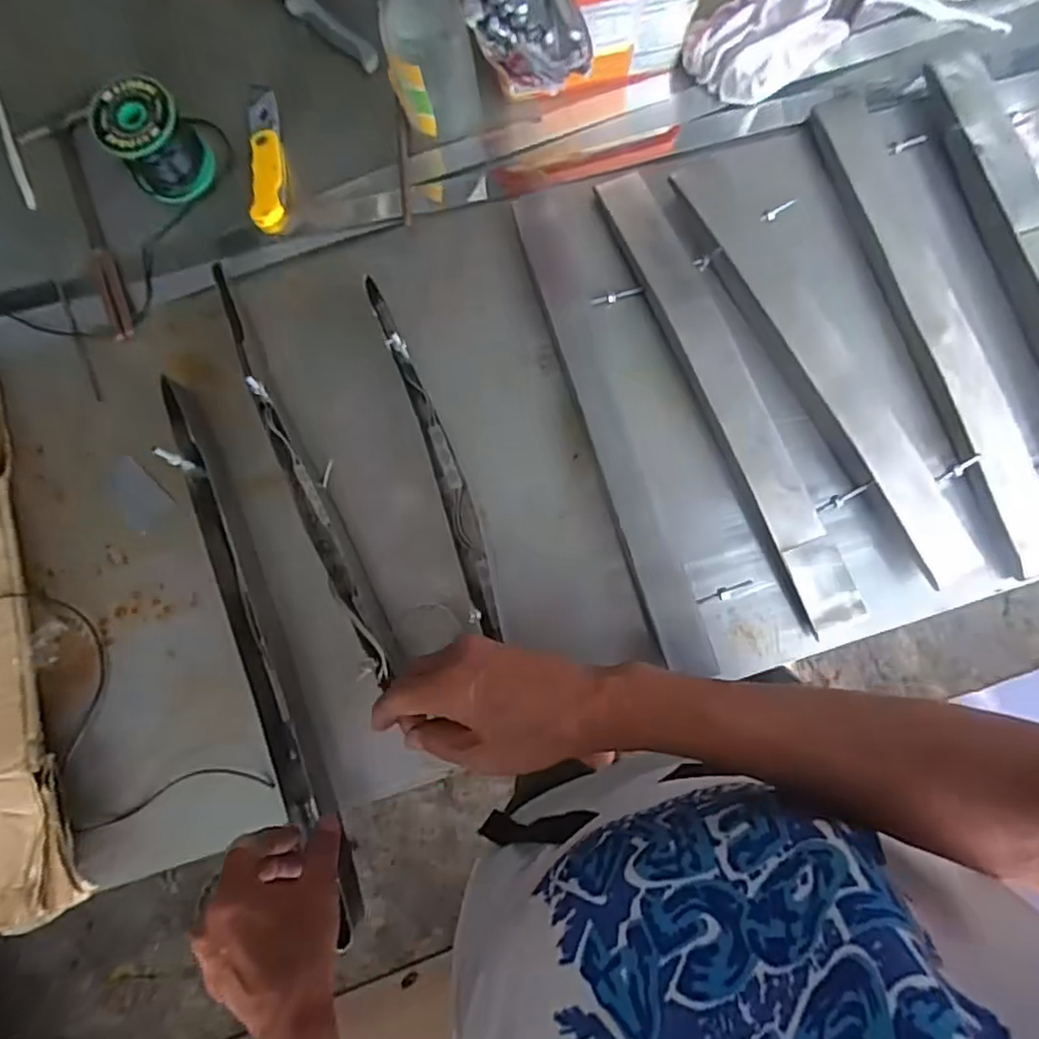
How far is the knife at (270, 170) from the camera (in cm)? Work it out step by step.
Opposite edges: (266, 88), (269, 235)
Actual size parallel to the image plane ≈ 13.0 cm
Apparent size = √((269 − 266)² + (235 − 88)²) = 147 px
Focal length ≈ 650 px
Distance from the camera = focal length × actual size / apparent size = 650 × 13.0 / 147 = 57.5 cm
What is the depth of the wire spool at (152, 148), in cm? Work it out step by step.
Opposite edges: (109, 84), (200, 198)
Actual size parallel to the image plane ≈ 12.5 cm
Apparent size = √((200 − 109)² + (198 − 84)²) = 146 px
Distance from the camera = focal length × actual size / apparent size = 650 × 12.5 / 146 = 55.7 cm
